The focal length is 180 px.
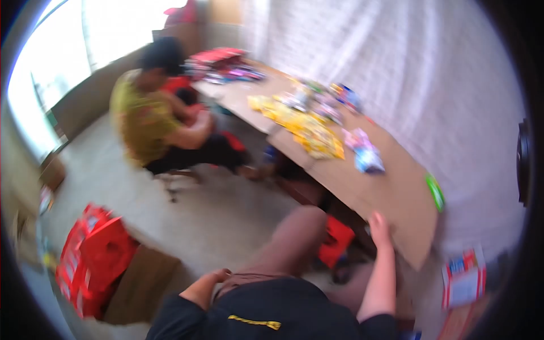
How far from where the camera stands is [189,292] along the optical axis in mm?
359

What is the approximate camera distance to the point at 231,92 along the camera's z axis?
1034 millimetres

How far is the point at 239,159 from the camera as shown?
100.1cm

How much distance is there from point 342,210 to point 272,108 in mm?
719

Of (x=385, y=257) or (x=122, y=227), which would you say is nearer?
(x=385, y=257)

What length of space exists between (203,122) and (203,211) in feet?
1.808

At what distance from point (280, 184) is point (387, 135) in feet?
2.516

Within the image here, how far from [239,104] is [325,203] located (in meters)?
0.769

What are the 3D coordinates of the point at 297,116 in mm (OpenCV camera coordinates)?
(174, -245, 886)

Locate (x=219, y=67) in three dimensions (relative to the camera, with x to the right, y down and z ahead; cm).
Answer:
(-34.1, -73.3, 116.0)

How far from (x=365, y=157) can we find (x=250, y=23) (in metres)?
1.373

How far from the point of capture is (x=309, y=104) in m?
0.941

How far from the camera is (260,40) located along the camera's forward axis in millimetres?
1209

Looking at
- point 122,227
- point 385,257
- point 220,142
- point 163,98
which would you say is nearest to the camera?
point 385,257

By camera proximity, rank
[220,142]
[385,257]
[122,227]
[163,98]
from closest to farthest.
[385,257] → [122,227] → [163,98] → [220,142]

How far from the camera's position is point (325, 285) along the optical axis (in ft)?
2.367

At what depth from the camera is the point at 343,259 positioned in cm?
76.2

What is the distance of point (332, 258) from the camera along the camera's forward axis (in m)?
0.768

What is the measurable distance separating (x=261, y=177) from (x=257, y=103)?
0.459 metres

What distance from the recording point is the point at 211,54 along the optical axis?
1219 mm

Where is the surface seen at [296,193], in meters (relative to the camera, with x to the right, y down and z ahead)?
(0.195, 0.188, 1.054)
